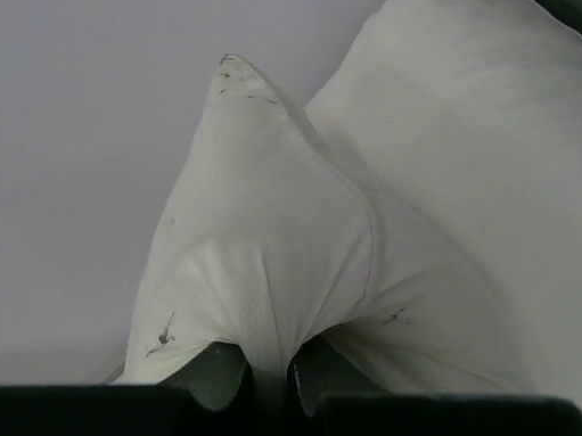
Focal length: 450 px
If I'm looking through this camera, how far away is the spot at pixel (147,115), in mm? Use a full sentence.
From the viewpoint of this photo, the spot at pixel (147,115) is 492 mm away.

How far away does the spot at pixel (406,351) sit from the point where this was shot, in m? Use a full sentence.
In this image, the depth of the spot at pixel (406,351) is roughly 0.136 m.

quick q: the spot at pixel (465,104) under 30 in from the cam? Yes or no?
Yes

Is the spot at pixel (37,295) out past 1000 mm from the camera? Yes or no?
No

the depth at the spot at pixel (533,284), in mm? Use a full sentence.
The depth of the spot at pixel (533,284) is 235 mm.

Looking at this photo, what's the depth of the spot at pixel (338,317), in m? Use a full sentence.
From where the picture was taken, the spot at pixel (338,317) is about 0.112 m away.

